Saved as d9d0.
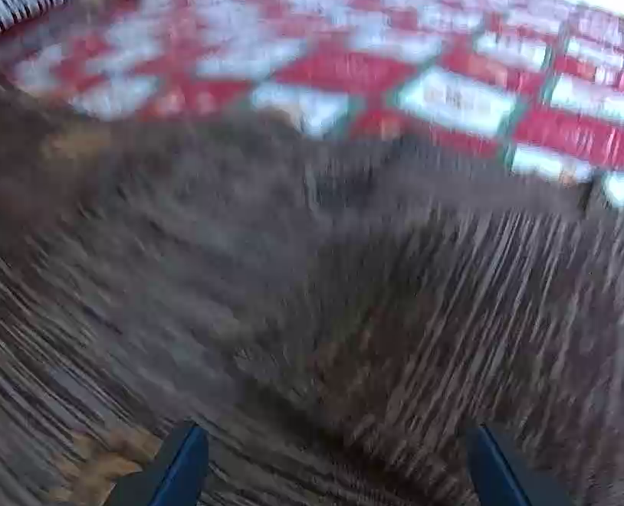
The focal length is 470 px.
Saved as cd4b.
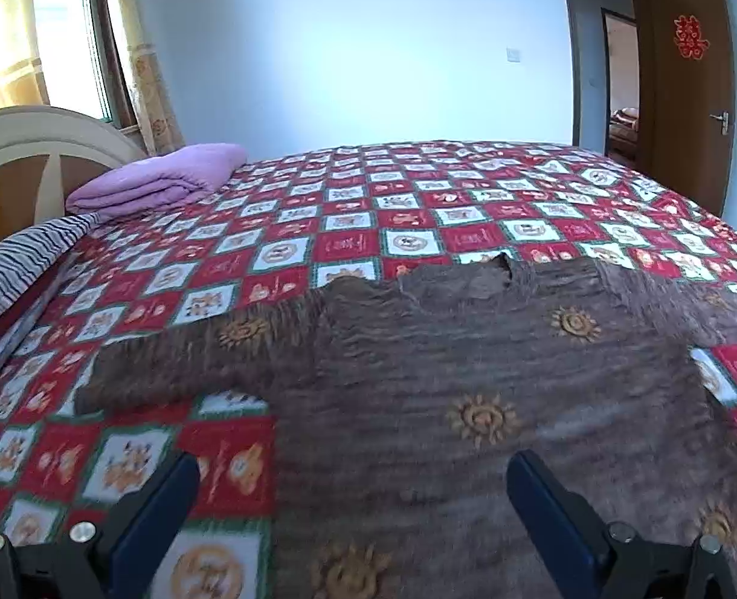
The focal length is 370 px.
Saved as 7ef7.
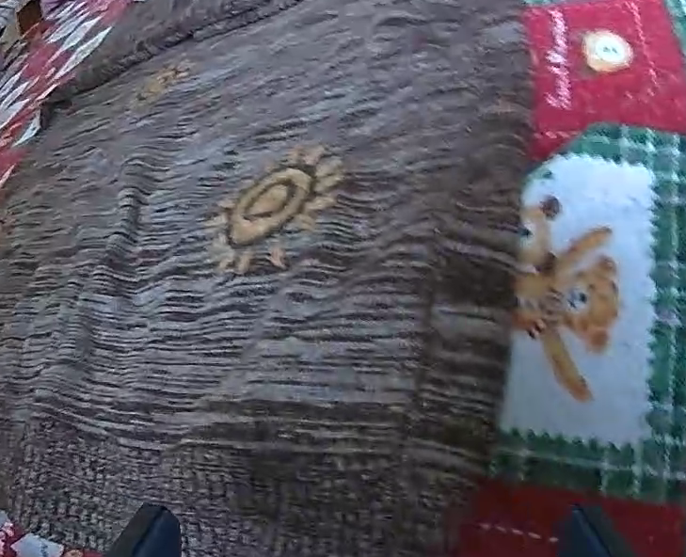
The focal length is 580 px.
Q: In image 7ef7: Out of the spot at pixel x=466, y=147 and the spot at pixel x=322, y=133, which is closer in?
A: The spot at pixel x=466, y=147
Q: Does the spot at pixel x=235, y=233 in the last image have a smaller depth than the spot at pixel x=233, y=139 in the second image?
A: Yes
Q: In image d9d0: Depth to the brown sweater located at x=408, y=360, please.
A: 15.0 cm
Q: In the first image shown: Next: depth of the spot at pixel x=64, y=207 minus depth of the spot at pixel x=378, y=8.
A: -35.5 cm
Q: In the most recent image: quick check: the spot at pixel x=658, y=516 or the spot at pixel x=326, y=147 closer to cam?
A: The spot at pixel x=658, y=516
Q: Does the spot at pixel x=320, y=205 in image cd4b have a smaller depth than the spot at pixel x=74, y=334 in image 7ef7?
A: No
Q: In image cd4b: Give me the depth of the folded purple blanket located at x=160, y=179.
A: 89.9 cm
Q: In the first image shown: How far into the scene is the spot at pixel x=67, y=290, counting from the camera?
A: 18.4 cm
